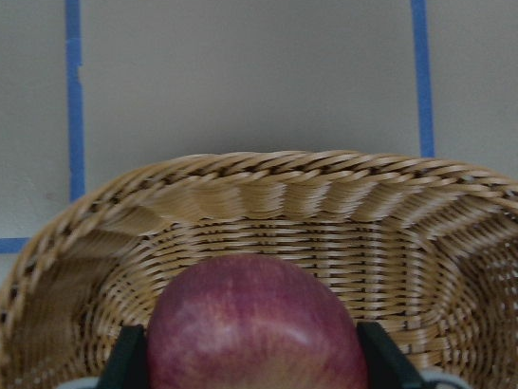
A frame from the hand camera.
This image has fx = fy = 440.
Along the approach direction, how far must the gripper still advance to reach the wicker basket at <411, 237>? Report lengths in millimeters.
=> About 124 millimeters.
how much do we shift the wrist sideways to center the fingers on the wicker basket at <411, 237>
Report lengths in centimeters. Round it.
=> Right: 11 centimeters.
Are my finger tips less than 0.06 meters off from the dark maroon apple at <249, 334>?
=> Yes.
